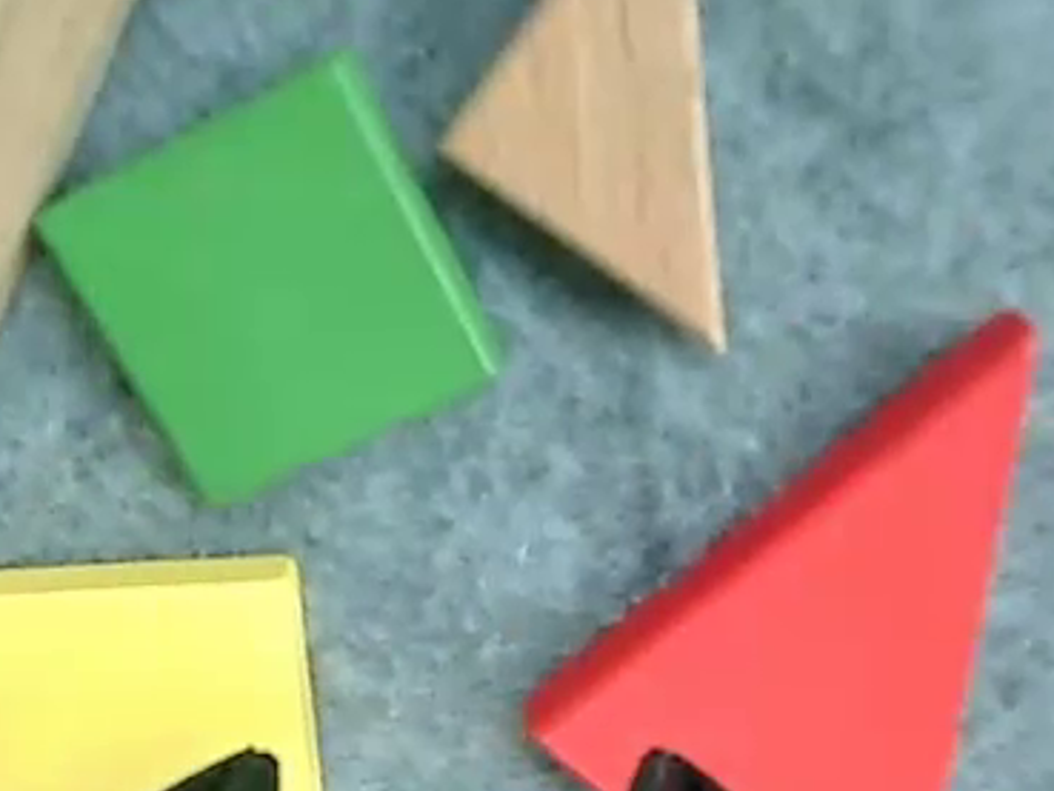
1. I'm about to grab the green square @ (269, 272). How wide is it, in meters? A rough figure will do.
0.04
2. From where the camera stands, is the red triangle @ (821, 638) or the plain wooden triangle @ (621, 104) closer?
plain wooden triangle
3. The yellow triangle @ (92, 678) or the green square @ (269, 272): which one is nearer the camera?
green square
